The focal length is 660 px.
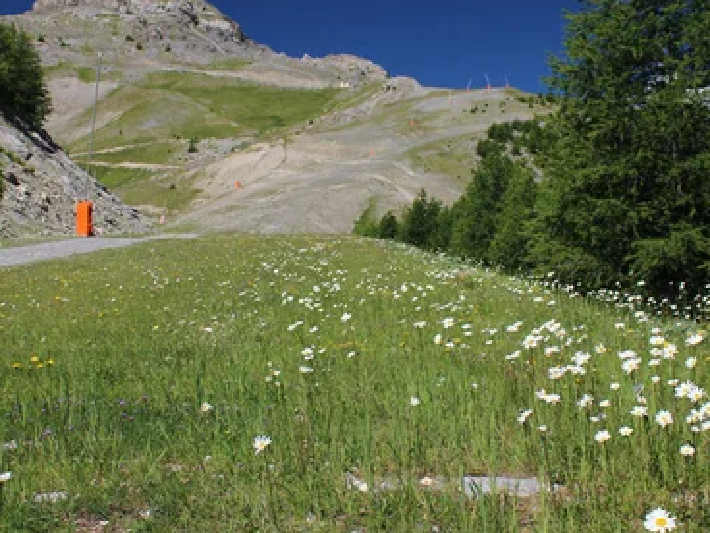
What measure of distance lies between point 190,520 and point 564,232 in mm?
18602

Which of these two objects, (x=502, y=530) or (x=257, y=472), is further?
(x=257, y=472)

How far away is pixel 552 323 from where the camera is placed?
6374 millimetres

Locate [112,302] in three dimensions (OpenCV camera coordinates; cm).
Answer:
(-512, 75, 1363)

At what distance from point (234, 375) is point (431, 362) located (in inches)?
79.9

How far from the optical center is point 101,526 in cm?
358

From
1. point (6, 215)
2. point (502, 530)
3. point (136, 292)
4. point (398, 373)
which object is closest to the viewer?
point (502, 530)

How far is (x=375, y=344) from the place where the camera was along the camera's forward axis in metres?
8.09

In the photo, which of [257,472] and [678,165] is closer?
[257,472]

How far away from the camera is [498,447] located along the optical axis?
15.3ft

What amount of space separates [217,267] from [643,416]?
18184 mm

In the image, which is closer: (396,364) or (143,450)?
(143,450)

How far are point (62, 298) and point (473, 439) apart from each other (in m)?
12.2

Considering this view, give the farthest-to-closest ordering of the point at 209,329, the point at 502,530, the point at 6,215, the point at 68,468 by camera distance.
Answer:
the point at 6,215
the point at 209,329
the point at 68,468
the point at 502,530

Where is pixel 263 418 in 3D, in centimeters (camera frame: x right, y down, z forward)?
(-73, 119, 514)

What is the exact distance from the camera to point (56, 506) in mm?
3715

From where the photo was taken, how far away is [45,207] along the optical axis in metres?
48.1

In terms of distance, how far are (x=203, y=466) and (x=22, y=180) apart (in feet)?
168

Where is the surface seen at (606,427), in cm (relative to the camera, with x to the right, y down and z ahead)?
(173, 111, 463)

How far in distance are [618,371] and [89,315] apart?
9.15 metres

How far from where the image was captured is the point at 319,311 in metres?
11.2

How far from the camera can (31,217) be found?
44.7 meters

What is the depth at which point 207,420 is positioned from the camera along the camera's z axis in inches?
209
